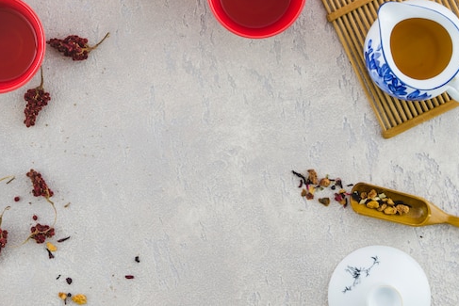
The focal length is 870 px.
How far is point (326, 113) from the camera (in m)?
0.708
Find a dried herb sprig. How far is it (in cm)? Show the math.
Location: (74, 46)
Edge pixels: (46, 42), (105, 40)
Span in the image = √((105 − 46)² + (42 − 40)²) = 59 px
Real span ≈ 4.6 cm
Distance from the camera = focal length × real span / span in the image = 870 × 4.6 / 59 = 67.8 cm
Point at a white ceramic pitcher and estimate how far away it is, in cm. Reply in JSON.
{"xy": [406, 82], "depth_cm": 63.7}
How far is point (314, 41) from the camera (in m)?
0.706
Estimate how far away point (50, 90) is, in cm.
70.8
